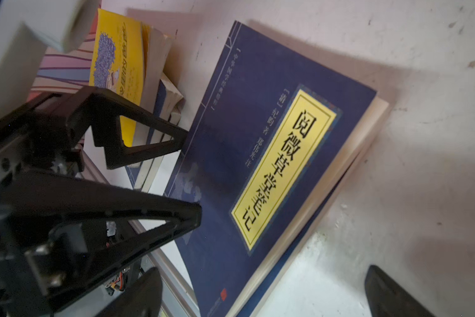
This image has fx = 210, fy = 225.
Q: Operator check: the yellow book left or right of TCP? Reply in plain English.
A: It's left for the yellow book.
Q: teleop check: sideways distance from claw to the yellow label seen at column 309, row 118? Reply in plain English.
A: Looks like 2.4 cm right.
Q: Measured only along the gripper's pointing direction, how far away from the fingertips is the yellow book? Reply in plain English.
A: About 22.6 cm along the axis.
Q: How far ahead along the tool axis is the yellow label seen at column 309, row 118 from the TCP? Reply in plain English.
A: 5.1 cm ahead.
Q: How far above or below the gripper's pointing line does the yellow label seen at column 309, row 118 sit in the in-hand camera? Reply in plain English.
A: Target offset 5.5 cm up.
